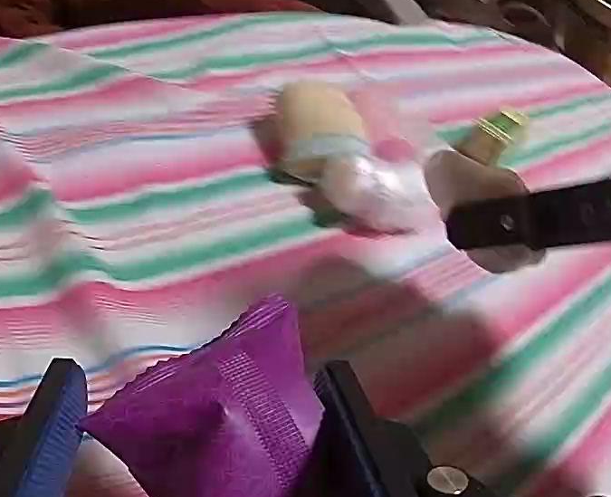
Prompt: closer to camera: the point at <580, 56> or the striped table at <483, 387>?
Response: the striped table at <483, 387>

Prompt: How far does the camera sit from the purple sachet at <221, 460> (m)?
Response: ~0.101 metres

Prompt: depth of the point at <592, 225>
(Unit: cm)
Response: ~14.5 centimetres

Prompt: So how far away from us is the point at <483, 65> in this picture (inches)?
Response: ~22.7 inches

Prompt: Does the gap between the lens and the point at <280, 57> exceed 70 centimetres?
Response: no

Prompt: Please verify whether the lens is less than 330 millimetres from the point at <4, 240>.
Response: yes

